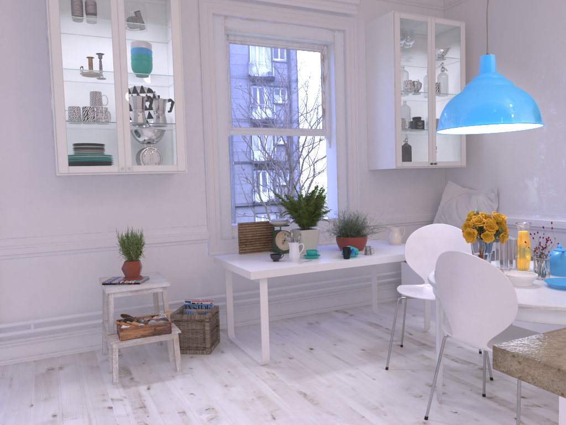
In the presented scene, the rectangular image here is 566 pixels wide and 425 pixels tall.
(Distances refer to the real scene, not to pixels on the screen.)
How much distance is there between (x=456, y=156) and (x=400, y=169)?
52cm

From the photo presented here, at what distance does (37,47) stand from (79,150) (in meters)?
0.85

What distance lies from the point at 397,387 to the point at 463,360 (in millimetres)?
617

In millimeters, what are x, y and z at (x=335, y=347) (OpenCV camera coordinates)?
(360, 933, 3382)

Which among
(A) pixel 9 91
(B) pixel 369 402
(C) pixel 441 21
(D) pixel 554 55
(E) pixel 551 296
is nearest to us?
(E) pixel 551 296

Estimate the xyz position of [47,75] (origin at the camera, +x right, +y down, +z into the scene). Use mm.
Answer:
(-1601, -931, 3336)

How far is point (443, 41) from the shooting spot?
4.33 metres

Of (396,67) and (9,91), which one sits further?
(396,67)

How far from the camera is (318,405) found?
99.5 inches

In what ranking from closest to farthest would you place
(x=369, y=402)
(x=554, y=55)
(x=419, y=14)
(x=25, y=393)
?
(x=369, y=402) → (x=25, y=393) → (x=554, y=55) → (x=419, y=14)

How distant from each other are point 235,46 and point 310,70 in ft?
2.37

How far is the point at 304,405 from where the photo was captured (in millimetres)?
2532

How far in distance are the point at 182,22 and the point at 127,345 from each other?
2374mm

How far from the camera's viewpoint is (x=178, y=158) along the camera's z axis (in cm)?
335

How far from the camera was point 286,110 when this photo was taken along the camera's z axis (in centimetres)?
430

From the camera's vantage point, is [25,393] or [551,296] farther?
[25,393]

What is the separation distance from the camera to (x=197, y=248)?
385cm

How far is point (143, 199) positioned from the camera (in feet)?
12.0

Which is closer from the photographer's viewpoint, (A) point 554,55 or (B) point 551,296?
(B) point 551,296

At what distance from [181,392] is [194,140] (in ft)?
6.19

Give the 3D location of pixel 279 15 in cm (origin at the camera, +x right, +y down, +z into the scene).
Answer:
(-3, -163, 406)

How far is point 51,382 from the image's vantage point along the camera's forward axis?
293 centimetres

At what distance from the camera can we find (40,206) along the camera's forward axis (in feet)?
11.0
